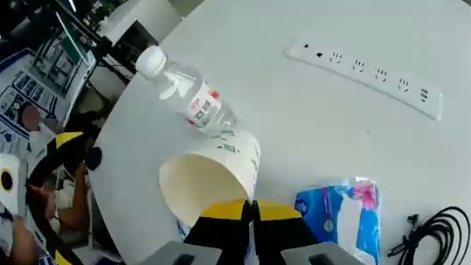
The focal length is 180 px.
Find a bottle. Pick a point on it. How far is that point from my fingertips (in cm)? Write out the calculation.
Where the fingertips would meet: pixel (261, 192), depth ≈ 12.8 cm
Bottle: pixel (180, 85), depth ≈ 18.4 cm
Ahead = object depth − fingertip depth = 18.4 − 12.8 = 5.6 cm
Right of the fingertips ≈ -8.0 cm
Down from the fingertips ≈ -8.9 cm
Straight-line distance = √(ahead² + right² + down²) = √(5.6² + (-8.0)² + (-8.9)²) = 13.2 cm
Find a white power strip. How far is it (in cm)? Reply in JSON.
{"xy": [401, 87], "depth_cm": 22.1}
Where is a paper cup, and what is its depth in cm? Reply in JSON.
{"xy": [217, 170], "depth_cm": 12.6}
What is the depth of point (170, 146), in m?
0.34
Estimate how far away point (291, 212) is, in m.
0.09
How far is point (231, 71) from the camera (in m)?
0.36
